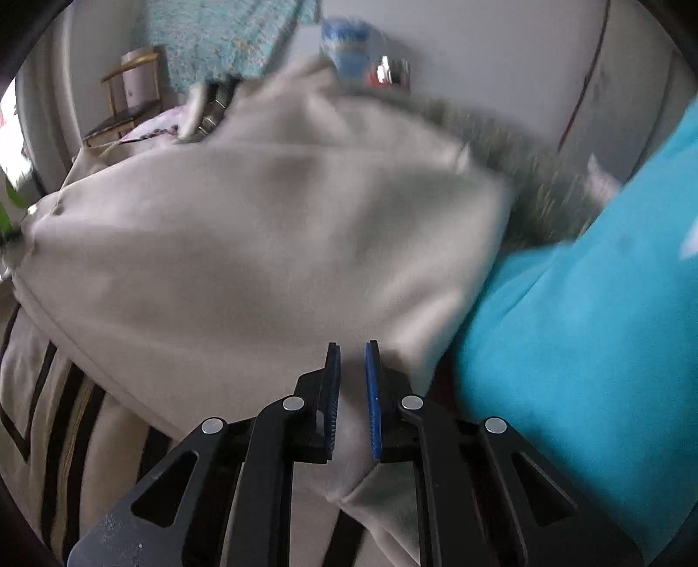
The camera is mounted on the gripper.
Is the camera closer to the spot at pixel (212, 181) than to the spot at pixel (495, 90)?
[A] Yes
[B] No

A

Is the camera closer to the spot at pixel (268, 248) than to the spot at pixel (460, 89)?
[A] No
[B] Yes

B

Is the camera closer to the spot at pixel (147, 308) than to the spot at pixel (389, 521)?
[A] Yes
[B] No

B

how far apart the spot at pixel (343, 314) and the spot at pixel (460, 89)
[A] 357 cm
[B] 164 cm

B

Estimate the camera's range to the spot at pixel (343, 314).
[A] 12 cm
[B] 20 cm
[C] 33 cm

A

